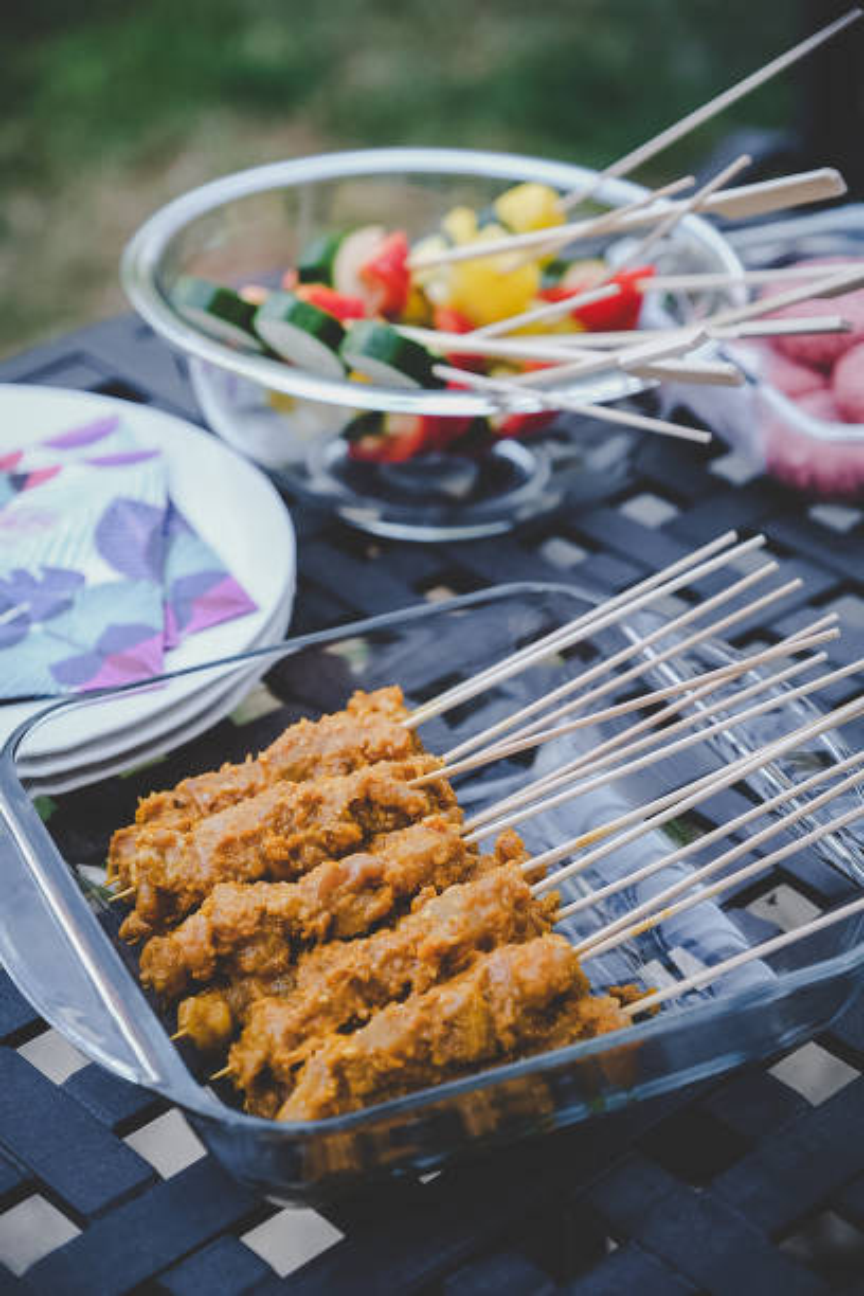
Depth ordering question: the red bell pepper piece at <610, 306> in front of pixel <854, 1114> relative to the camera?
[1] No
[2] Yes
[1]
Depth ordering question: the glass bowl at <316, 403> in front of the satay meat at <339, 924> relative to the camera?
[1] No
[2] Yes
[1]
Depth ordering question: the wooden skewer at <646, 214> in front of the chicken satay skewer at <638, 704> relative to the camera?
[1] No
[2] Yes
[1]
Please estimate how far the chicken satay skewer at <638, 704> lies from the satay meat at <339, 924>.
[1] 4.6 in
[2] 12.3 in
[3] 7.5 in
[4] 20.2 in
[1]
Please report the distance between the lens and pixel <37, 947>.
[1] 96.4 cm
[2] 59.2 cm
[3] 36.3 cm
[2]
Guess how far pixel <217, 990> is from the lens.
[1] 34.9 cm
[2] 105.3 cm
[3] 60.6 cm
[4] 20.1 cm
[3]
